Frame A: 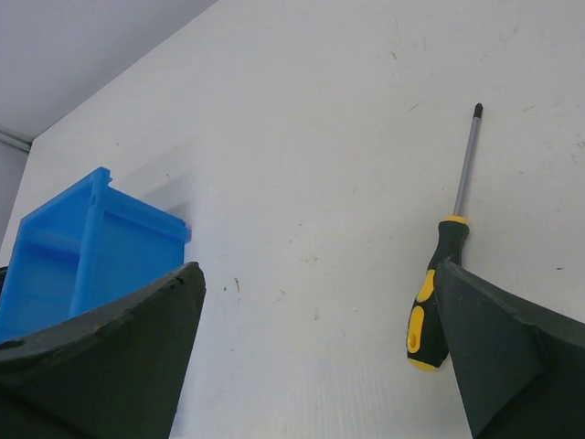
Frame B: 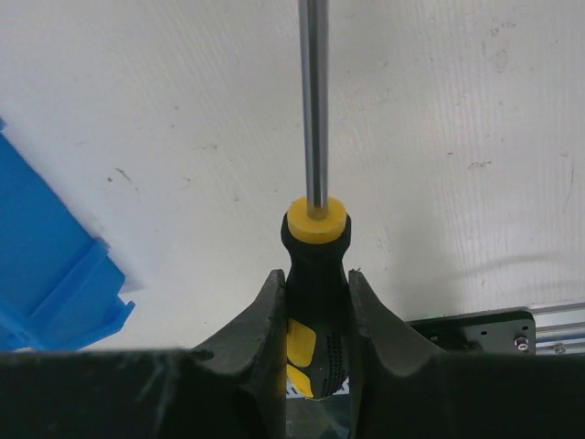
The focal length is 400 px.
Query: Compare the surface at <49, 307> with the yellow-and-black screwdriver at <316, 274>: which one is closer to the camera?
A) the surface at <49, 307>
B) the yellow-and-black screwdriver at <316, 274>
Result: B) the yellow-and-black screwdriver at <316, 274>
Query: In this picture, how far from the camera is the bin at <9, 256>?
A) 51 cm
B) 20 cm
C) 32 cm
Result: C) 32 cm
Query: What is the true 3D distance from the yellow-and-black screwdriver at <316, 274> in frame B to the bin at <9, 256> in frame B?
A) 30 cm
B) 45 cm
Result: A) 30 cm
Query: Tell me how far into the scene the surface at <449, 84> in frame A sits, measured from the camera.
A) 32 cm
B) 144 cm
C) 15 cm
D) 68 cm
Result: A) 32 cm
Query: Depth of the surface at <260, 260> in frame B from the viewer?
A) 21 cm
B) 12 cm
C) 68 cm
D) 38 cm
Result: D) 38 cm
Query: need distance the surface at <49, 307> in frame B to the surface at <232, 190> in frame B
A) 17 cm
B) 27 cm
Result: A) 17 cm
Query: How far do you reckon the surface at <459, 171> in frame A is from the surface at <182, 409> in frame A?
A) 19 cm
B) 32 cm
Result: B) 32 cm
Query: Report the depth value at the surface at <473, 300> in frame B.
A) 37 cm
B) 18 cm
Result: A) 37 cm
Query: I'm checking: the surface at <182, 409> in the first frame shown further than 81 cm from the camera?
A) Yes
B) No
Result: B) No
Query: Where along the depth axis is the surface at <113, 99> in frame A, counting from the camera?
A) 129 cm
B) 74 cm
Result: B) 74 cm
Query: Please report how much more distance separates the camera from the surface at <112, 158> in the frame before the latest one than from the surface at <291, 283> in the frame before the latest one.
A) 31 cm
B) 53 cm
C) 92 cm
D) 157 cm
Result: A) 31 cm
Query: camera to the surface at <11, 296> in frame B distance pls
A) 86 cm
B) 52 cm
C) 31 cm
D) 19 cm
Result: C) 31 cm
